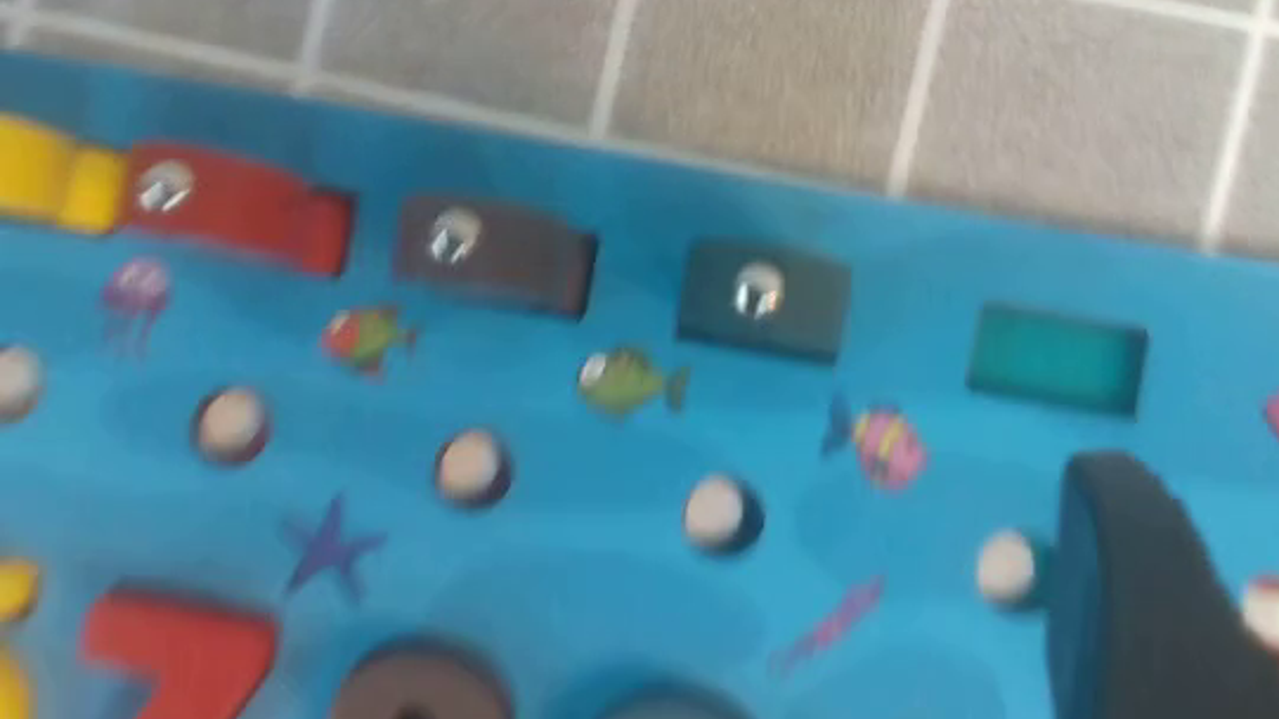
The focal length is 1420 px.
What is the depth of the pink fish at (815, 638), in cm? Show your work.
True size ~ 2.1 cm
Edge pixels: (776, 672), (883, 582)
Size in pixels = sqrt((883 - 776)**2 + (672 - 582)**2) = 140 px
Depth = focal length * true size / size in pixels = 1420 * 2.1 / 140 = 21.3 cm
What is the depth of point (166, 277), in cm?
22.4
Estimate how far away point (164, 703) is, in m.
0.213
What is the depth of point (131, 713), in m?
0.219
